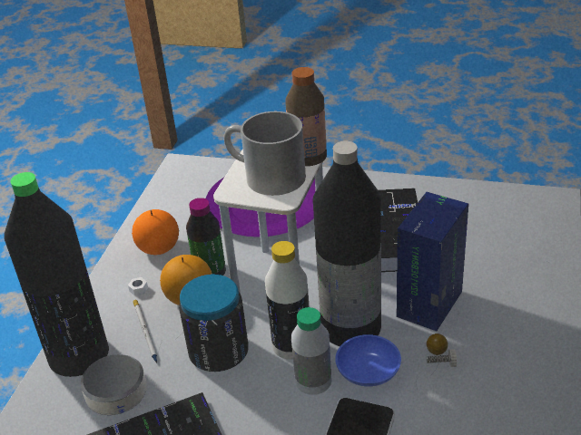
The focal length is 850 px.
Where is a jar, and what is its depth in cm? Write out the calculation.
Position in the image: (213, 323)
Opposite edges: (205, 276), (223, 370)
Apparent size = √((223 − 205)² + (370 − 276)²) = 96 px
Physical size ≈ 13.4 cm
Distance = focal length × physical size / apparent size = 850 × 13.4 / 96 = 118.6 cm
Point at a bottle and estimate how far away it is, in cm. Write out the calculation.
Position in the image: (284, 296)
Opposite edges: (267, 301), (308, 298)
Apparent size = √((308 − 267)² + (301 − 298)²) = 41 px
Physical size ≈ 5.5 cm
Distance = focal length × physical size / apparent size = 850 × 5.5 / 41 = 114.0 cm
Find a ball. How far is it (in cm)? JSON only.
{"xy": [437, 343], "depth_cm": 116.6}
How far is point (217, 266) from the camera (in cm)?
132.7
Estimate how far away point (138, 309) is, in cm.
128.8
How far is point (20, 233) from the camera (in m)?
1.05
